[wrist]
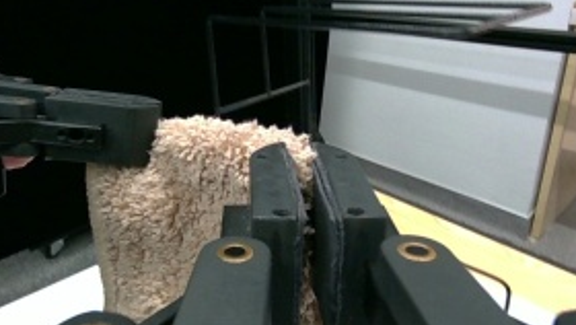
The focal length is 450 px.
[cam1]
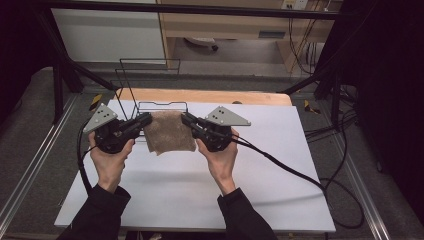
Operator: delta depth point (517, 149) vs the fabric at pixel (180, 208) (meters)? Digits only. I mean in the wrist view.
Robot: 1.24
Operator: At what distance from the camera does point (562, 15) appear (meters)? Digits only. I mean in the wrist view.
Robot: 1.19
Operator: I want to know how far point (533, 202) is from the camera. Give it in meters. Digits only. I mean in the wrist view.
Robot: 1.45
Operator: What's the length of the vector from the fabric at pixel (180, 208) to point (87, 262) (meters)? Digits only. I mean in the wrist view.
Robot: 1.49
